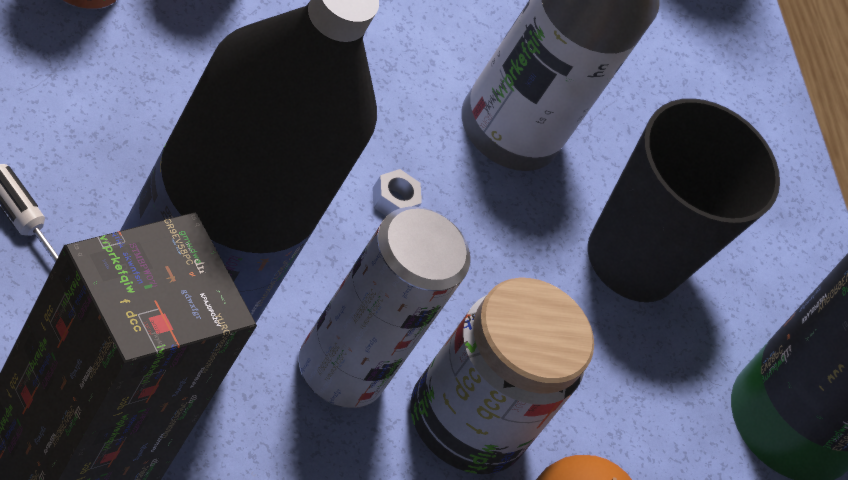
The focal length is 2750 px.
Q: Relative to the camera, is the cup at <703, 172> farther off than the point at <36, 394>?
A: Yes
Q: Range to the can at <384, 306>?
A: 1.47 m
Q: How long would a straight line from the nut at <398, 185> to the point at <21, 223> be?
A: 0.24 m
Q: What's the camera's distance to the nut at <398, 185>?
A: 1.65 m
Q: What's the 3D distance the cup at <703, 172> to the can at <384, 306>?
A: 0.29 m
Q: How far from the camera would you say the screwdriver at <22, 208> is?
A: 1.52 m
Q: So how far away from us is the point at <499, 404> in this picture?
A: 1.49 m
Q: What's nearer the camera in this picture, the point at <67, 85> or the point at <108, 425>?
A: The point at <108, 425>
